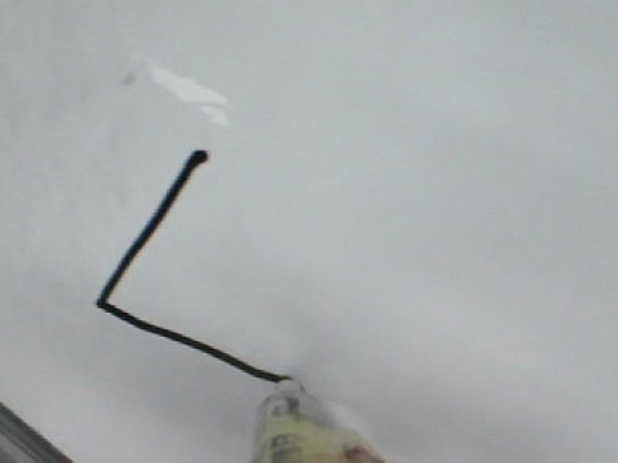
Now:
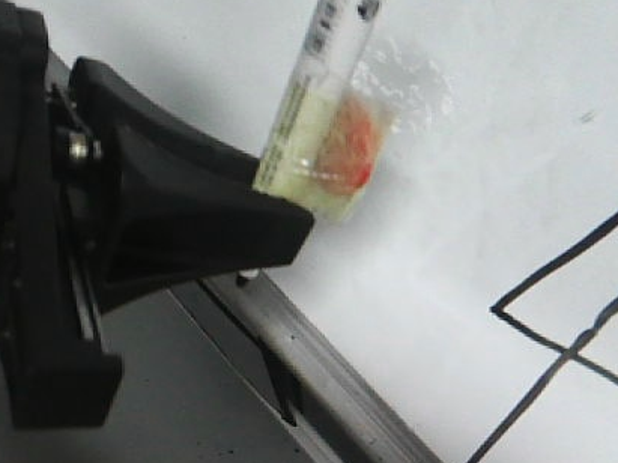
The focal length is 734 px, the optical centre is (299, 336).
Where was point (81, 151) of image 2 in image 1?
moved
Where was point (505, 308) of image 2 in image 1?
[109, 300]
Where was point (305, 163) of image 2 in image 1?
moved
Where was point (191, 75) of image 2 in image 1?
out of view
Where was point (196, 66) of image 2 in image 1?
out of view
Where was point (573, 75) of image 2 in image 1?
[106, 36]
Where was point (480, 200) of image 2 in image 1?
[60, 187]
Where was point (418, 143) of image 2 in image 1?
out of view
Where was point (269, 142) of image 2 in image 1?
moved
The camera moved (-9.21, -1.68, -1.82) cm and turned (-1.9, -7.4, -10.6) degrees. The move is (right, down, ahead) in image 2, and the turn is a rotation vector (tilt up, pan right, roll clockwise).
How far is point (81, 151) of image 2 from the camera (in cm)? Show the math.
In image 1: it moved, so can't triangulate
Depth ~ 18.5 cm
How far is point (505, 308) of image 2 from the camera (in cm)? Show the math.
In image 1: (109, 300)
Lens distortion: small
Without the rotation = (109, 300) rotated by (1.9, 7.4, 10.6) degrees = (218, 252)
Disparity in x = 218 - 505 = -287 px
Pixels from centre = 218 - 299 = -81 px
Depth = (focal length * move right - pixels from centre * move ahead) / disparity = (734 * (-9.21) - (-81) * (-1.82)) / (-287) = (-6760.14 - 147.42) / (-287) = -6907.56 / (-287) = 24.1 cm
